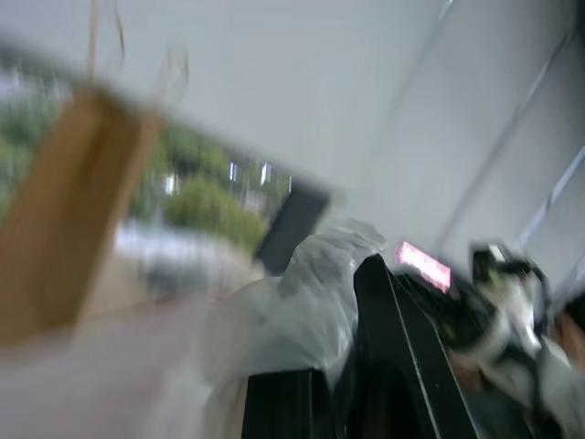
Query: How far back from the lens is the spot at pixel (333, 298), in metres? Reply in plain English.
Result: I'd say 0.068 meters.
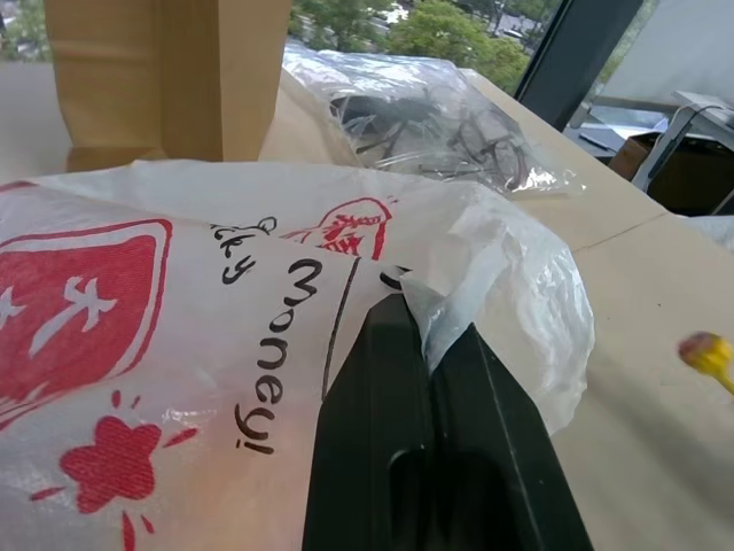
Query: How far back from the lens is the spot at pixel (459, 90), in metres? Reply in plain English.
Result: I'd say 0.524 meters.
